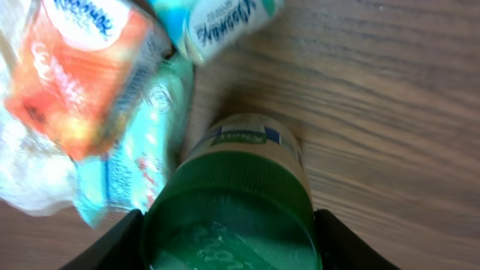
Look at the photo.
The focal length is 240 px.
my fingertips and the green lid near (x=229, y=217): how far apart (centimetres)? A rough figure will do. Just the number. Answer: 2
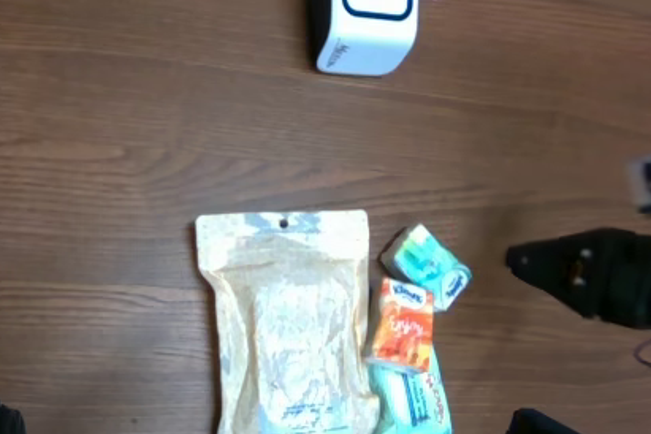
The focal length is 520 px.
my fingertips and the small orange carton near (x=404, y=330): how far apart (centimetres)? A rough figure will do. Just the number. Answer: 37
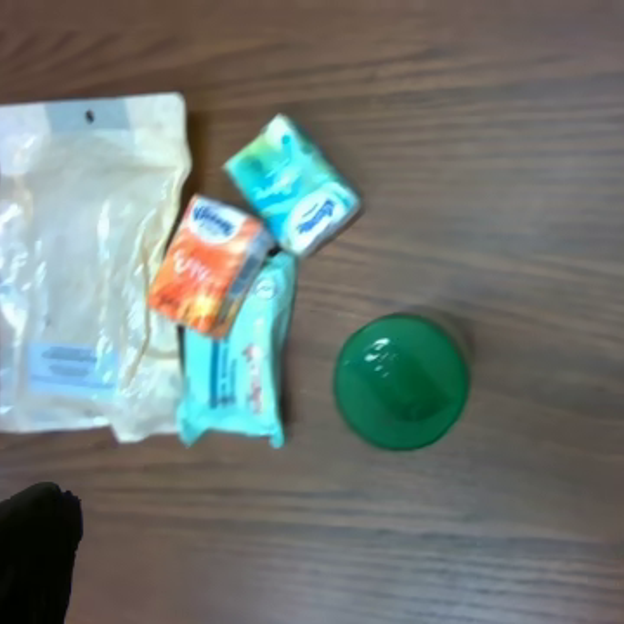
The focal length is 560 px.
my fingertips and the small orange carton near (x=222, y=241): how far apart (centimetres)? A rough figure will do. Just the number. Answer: 26
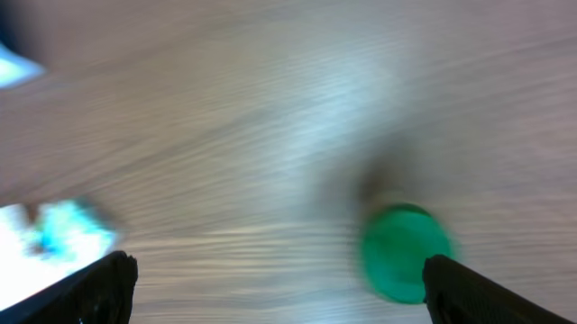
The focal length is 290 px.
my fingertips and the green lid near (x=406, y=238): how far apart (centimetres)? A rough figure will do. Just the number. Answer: 13
